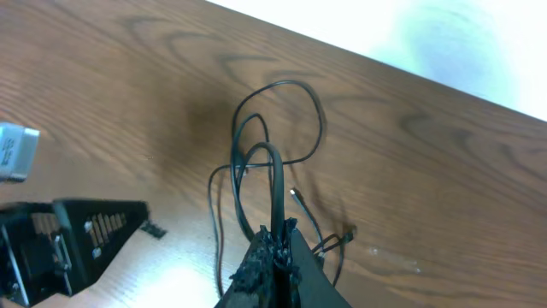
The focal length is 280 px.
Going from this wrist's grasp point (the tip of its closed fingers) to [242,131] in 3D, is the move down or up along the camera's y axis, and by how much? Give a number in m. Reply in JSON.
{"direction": "up", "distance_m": 0.071}

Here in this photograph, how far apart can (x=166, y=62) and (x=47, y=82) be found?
0.218 m

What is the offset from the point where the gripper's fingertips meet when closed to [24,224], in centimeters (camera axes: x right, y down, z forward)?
(-16.8, 1.4, 9.3)

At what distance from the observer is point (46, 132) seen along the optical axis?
18.78 inches

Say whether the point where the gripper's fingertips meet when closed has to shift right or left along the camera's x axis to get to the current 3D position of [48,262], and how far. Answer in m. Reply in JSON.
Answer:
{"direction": "left", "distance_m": 0.158}

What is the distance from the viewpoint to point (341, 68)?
0.486 metres

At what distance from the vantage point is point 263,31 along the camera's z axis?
505mm

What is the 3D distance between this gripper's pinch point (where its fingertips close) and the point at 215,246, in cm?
36.5

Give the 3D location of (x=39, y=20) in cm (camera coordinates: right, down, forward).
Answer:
(-43.9, -25.0, 52.2)

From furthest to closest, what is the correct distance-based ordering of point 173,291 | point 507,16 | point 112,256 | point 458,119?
point 458,119 > point 173,291 > point 507,16 > point 112,256

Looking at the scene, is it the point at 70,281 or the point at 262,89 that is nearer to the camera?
the point at 70,281

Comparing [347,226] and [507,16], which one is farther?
[347,226]

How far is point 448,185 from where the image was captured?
0.440 metres

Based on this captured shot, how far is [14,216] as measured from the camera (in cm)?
18.6

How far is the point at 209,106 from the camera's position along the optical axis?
47.8 centimetres

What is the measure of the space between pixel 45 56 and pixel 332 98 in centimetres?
53.0

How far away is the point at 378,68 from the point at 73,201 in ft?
1.554

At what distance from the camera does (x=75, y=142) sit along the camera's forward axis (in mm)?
472

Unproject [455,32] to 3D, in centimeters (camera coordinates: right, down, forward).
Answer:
(25.0, -16.3, 37.1)

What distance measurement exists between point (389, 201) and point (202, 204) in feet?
0.979

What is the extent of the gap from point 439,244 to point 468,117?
0.216 m

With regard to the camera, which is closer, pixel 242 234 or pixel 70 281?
pixel 70 281

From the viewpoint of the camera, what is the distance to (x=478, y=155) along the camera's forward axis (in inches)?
17.67

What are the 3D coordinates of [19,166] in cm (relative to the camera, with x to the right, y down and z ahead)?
(-19.3, 1.1, 21.0)

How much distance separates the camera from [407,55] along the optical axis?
44.8cm

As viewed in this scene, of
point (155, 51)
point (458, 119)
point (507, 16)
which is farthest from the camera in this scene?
point (155, 51)

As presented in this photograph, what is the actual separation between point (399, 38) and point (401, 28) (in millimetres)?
21
